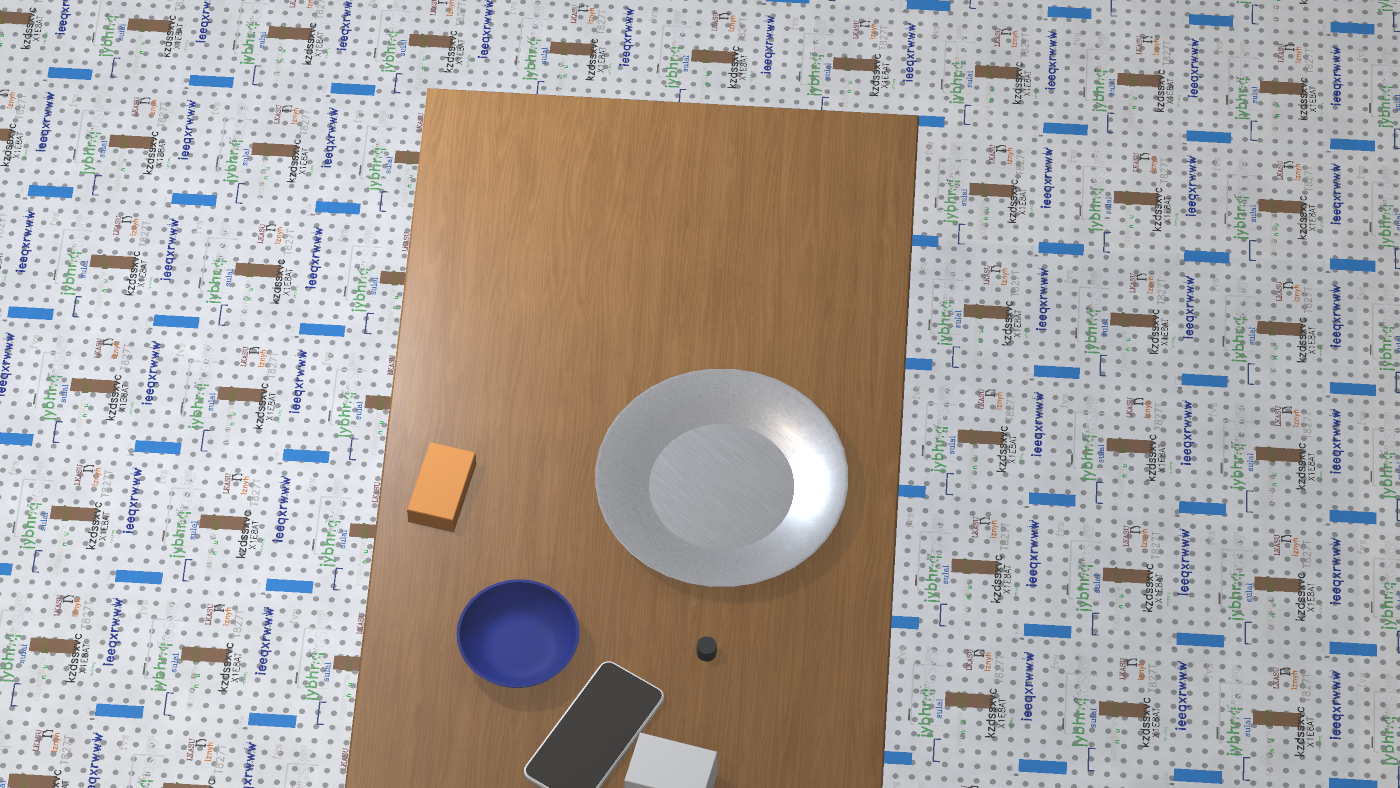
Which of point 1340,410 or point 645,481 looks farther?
point 1340,410

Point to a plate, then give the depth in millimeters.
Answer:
(721, 477), 4906 millimeters

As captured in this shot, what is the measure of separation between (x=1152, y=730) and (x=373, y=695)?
1.092m

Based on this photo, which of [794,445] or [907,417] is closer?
[794,445]

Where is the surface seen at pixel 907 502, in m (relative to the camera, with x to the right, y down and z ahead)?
(0.238, 0.125, 5.650)

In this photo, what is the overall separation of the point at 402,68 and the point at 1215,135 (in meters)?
0.986

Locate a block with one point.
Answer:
(441, 487)

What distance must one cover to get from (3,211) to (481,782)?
4.640ft

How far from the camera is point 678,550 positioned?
4.857 m

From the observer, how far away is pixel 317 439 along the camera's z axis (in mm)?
5694

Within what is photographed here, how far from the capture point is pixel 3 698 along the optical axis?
18.104 ft

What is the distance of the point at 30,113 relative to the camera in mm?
5933

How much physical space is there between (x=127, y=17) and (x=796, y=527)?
150.8cm

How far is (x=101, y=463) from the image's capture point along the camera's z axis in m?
5.678

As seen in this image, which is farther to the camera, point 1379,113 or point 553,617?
point 1379,113

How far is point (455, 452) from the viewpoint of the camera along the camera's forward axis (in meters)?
4.897

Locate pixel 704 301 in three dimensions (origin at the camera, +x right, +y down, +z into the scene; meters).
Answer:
(0.005, -0.094, 5.020)

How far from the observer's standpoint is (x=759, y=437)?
4.931 metres

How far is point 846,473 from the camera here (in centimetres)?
488.6
